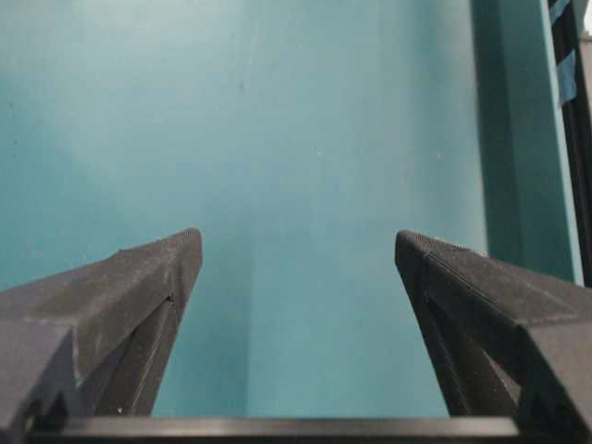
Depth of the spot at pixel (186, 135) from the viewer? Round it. 24 cm
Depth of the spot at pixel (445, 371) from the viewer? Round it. 14 cm
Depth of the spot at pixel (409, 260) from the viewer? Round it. 16 cm
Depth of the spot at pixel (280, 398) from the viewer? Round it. 21 cm
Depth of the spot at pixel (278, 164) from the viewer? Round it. 24 cm
